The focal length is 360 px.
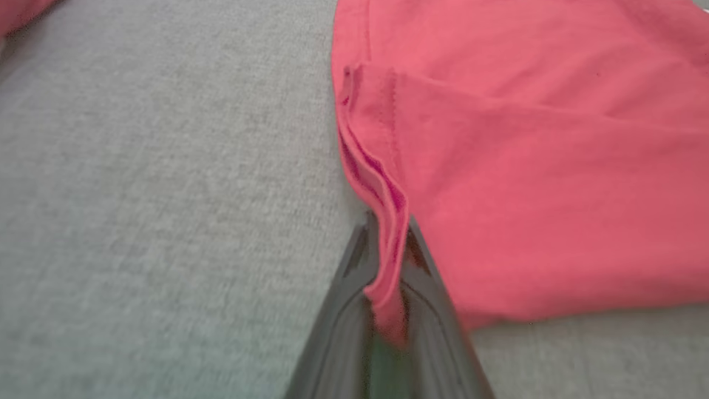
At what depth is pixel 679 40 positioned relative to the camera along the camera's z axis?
0.188 metres

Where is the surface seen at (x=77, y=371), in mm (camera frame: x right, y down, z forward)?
(-60, 37, 82)

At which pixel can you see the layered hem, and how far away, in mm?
[374,185], 103 mm

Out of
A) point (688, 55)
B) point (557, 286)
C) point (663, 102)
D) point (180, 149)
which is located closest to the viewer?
point (557, 286)

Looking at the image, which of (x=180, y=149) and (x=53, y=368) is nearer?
(x=53, y=368)

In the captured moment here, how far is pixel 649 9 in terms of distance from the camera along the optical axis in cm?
20.4

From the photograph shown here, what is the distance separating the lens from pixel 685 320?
9.4 centimetres

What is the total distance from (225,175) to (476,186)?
0.079 metres

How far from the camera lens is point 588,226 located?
10.6 cm

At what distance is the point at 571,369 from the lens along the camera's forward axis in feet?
0.281

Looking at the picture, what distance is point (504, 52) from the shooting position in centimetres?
17.2

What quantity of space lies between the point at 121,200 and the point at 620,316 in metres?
0.145

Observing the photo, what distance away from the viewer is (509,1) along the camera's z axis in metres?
0.220

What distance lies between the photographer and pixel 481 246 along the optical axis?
0.101 m

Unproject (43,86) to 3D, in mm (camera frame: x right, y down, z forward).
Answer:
(-112, -41, 135)

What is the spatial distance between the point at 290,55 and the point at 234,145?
0.058 metres

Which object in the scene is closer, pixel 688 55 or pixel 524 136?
pixel 524 136

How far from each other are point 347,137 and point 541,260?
0.068 metres
